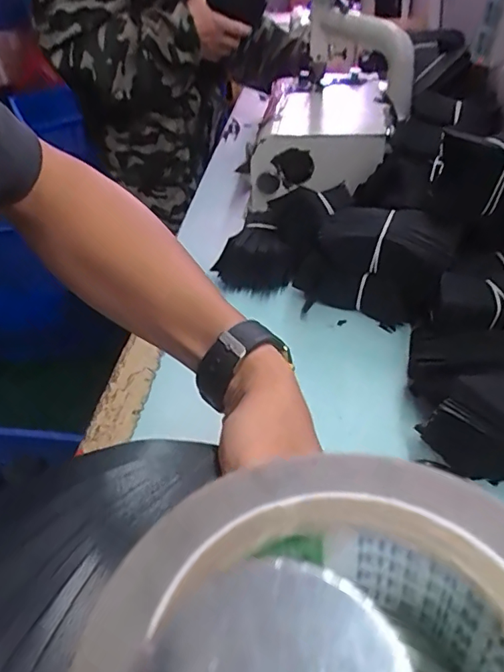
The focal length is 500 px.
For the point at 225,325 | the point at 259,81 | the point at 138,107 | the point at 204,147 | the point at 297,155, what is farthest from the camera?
the point at 259,81

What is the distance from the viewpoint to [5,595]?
224 mm

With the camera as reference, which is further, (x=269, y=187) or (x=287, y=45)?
(x=287, y=45)

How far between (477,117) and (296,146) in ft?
1.003

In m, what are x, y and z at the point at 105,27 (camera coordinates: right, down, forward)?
(-0.257, -0.536, 0.901)

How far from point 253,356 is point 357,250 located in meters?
0.375

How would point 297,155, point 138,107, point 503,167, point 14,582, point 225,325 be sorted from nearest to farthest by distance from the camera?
point 14,582 < point 225,325 < point 503,167 < point 297,155 < point 138,107

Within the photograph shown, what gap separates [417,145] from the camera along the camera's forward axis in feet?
2.731

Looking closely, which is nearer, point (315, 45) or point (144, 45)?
point (144, 45)

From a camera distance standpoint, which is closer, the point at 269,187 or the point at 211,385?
the point at 211,385

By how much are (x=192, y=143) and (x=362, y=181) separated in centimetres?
47.2

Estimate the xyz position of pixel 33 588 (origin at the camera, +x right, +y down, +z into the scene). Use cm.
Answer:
(-10.2, 11.8, 22.6)

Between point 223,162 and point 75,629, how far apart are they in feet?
4.220

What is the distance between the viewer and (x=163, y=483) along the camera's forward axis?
0.806 ft

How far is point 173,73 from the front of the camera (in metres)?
0.988

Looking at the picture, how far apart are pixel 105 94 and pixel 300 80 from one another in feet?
1.283

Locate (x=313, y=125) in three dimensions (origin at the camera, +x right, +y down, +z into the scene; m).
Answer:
(0.109, -0.378, 0.937)

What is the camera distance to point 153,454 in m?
0.264

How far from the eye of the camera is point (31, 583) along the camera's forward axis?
0.226 meters

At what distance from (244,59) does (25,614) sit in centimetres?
146.2

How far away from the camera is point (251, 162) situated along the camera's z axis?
0.906 m

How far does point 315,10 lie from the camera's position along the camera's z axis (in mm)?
964

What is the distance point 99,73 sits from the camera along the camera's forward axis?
0.939 meters
